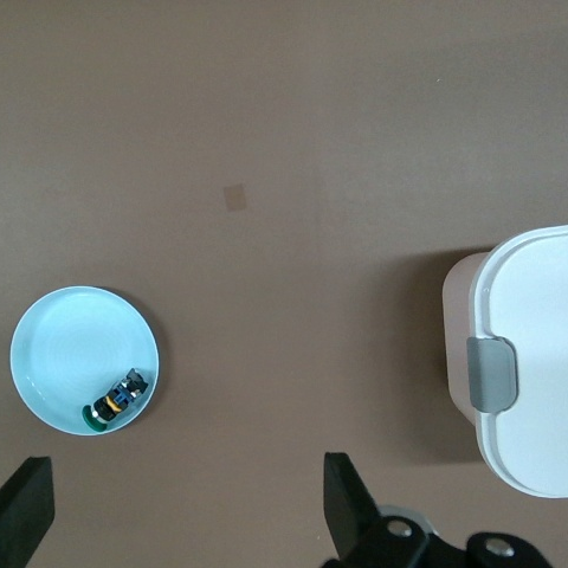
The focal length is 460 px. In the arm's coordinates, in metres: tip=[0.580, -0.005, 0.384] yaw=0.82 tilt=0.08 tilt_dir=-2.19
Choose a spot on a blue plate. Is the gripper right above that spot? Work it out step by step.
Blue plate: pixel (69, 355)
Going straight down, the gripper lands at: (237, 308)
Gap right in the image ~ -0.211 m
Gap up in the image ~ -0.058 m
Image right, in the arm's axes = (cos(yaw), sin(yaw)) = (cos(0.82), sin(0.82)) = (0.682, 0.731)
Image up, in the arm's axes = (-sin(yaw), cos(yaw)) = (-0.731, 0.682)
Move = gap right * image right + gap up * image up = -0.211 * (0.682, 0.731) + (-0.058) * (-0.731, 0.682) = (-0.102, -0.194) m
New position = tip + move = (0.580, -0.005) + (-0.102, -0.194) = (0.478, -0.199) m
Distance to move = sqrt((-0.102)**2 + (-0.194)**2) = 0.219 m
Lined up (within 0.02 m)? 0.219 >= 0.02, so no
